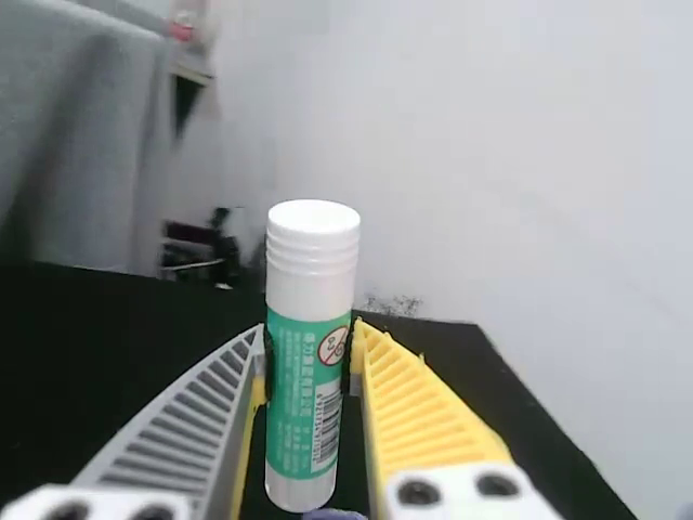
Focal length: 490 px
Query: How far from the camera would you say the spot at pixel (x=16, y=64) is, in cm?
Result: ~52.0 cm
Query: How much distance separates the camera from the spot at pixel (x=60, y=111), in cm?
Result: ~56.9 cm
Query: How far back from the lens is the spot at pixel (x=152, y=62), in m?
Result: ~0.620 m
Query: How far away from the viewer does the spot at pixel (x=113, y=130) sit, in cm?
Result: ~61.3 cm
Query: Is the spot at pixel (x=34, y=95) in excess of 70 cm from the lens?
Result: no
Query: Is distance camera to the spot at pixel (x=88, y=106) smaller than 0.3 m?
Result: no
